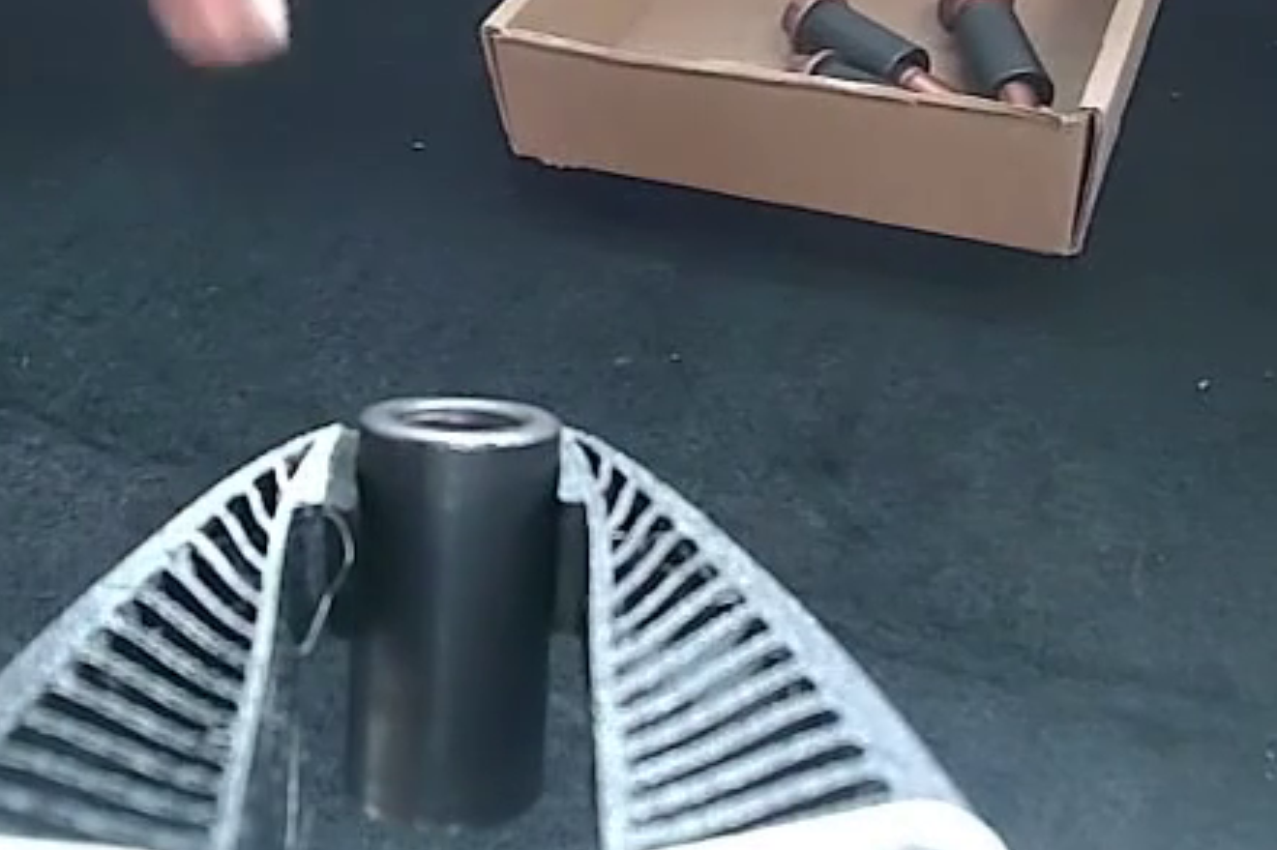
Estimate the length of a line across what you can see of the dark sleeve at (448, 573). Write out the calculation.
Real span ≈ 4.0 cm
Opposite edges: (428, 821), (463, 399)
Span in pixels = √((463 − 428)² + (821 − 399)²) = 423 px
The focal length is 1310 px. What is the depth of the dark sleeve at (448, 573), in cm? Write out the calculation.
Distance = focal length × real span ÷ span in pixels = 1310 × 4.0 ÷ 423 = 12.4 cm
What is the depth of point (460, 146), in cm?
37.7
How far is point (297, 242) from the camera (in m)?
0.35
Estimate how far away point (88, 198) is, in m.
0.39
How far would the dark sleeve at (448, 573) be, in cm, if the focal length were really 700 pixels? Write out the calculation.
Distance = focal length × real span ÷ span in pixels = 700 × 4.0 ÷ 423 = 6.6 cm
